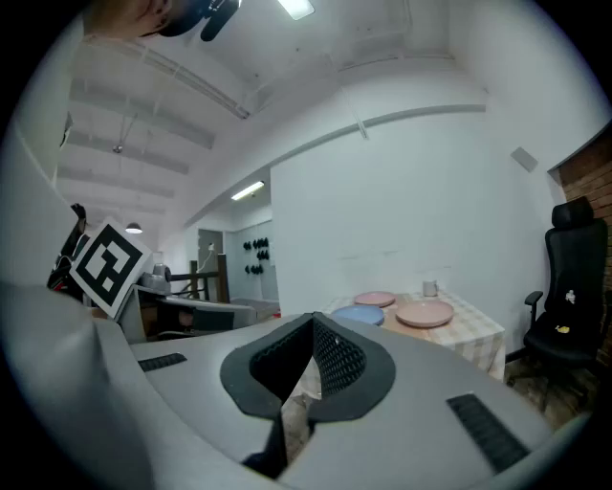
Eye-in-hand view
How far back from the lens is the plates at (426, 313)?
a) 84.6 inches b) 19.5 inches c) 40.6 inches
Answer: b)
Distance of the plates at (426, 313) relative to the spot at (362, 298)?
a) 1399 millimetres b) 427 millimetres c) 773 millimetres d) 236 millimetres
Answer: b)
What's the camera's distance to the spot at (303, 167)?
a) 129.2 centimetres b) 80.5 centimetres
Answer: a)
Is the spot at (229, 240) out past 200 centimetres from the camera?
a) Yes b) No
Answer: a)
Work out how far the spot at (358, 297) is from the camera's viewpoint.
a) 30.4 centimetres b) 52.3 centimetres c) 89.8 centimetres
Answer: c)
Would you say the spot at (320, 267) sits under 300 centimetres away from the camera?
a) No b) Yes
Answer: b)
